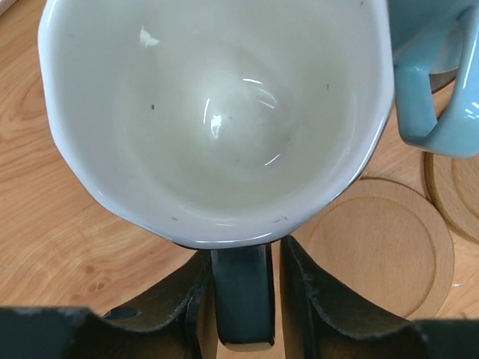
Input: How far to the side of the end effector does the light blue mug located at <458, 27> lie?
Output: right by 5.8 centimeters
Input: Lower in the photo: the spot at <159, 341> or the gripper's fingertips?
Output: the spot at <159, 341>
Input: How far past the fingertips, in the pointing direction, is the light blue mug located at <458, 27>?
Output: 2.0 centimeters
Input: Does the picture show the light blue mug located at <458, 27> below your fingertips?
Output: no
